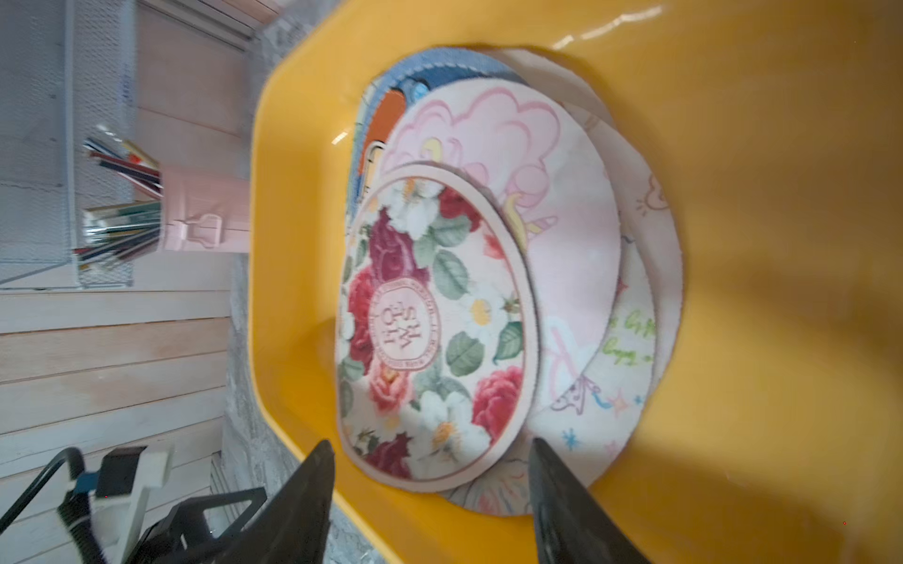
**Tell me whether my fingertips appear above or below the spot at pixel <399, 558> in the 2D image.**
above

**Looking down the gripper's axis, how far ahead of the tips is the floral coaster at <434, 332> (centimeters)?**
9.0

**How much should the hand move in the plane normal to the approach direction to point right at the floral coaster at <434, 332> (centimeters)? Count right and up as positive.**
-0.2, -2.1

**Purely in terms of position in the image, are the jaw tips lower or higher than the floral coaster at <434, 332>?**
lower

